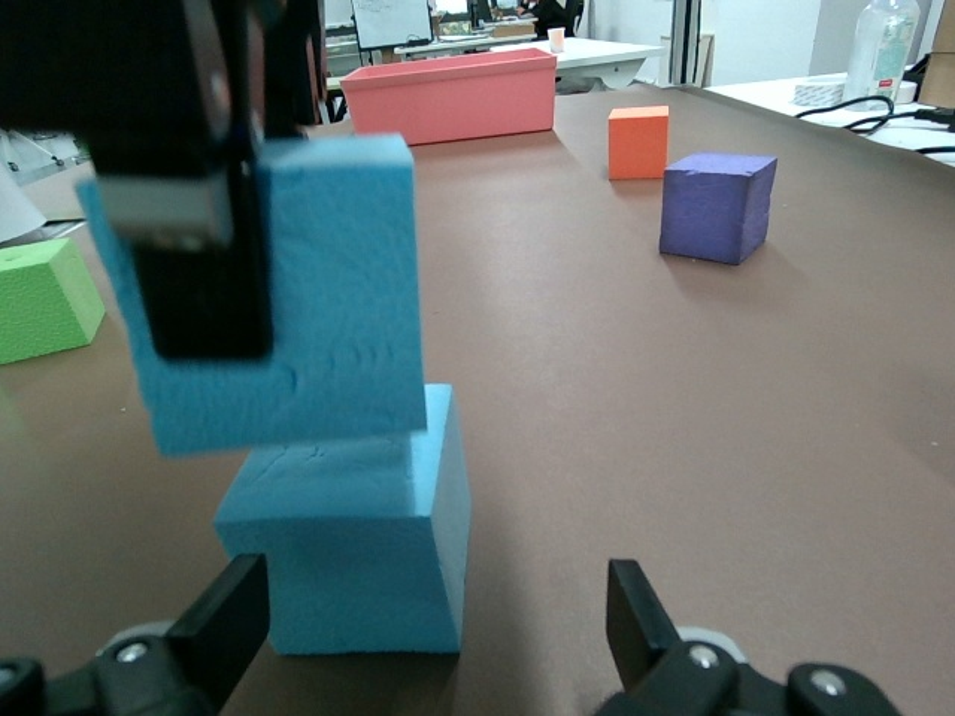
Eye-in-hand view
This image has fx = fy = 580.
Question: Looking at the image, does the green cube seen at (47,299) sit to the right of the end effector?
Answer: No.

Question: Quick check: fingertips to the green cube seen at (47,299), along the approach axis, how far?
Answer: 22.2 cm.

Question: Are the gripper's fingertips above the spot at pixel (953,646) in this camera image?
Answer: Yes.

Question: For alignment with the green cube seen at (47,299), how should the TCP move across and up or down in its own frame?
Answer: Left by 27.1 cm and up by 7.5 cm.

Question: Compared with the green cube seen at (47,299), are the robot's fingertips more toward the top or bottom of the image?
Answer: Bottom.

